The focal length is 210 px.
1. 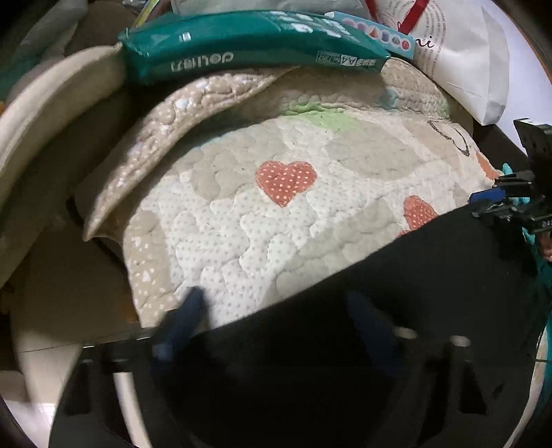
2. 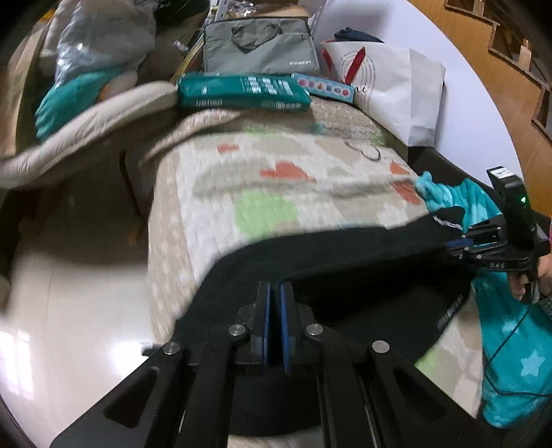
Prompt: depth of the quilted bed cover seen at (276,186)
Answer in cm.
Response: The depth is 33.6 centimetres.

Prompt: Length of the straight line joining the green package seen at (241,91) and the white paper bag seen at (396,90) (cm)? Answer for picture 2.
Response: roughly 45.4 centimetres

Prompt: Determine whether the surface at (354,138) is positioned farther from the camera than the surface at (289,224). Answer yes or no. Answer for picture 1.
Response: Yes.

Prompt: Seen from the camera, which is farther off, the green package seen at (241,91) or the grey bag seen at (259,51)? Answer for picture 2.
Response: The grey bag is deeper.

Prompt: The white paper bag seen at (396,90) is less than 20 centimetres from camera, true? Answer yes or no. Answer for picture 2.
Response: No.

